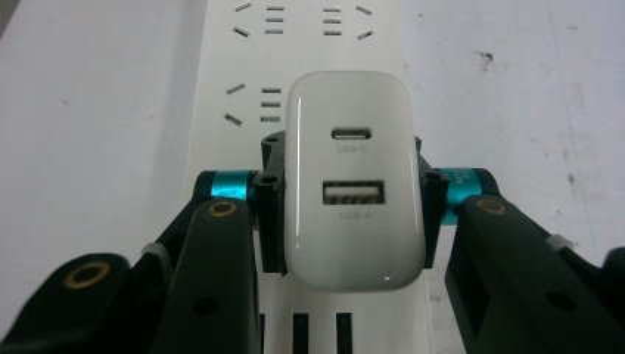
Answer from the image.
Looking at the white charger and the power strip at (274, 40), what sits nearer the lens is the white charger.
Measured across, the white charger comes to 33 millimetres.
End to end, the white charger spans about 59 millimetres.
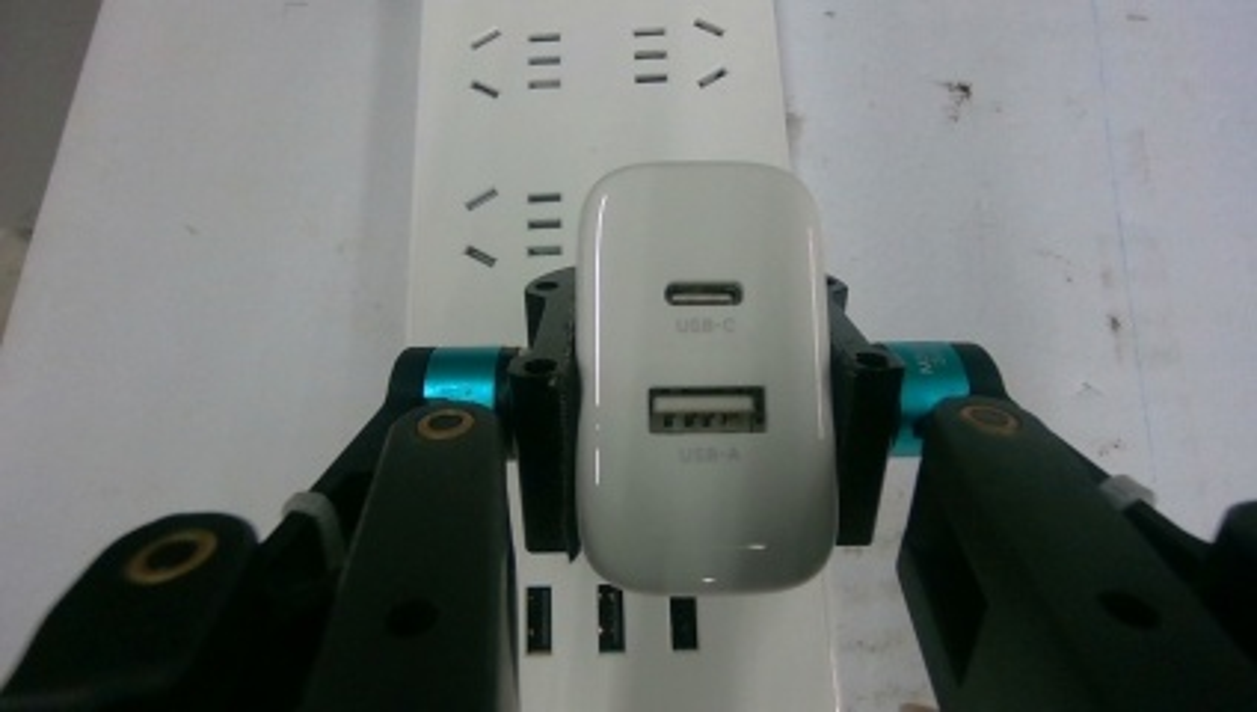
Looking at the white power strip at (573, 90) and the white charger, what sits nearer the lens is the white charger.
